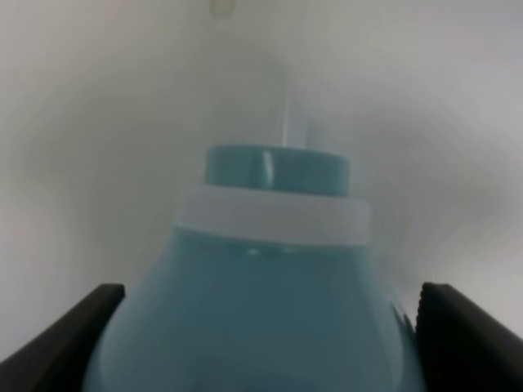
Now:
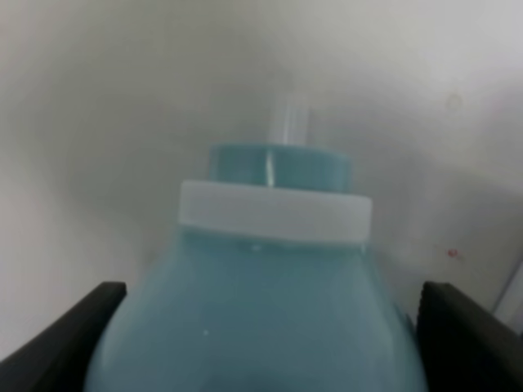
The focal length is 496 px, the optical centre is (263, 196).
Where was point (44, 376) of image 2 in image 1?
on the gripper
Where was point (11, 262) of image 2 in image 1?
out of view
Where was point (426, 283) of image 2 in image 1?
on the gripper
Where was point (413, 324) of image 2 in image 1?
on the gripper
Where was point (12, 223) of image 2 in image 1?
out of view
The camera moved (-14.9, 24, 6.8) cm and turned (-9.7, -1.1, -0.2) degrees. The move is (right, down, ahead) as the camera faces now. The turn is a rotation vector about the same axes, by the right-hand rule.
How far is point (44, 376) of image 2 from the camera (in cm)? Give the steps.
In image 1: it moves with the camera, so can't triangulate
Depth by eye ~ 7.9 cm
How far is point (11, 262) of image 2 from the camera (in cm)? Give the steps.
In image 1: out of view, so can't triangulate
Depth by eye ~ 15.6 cm
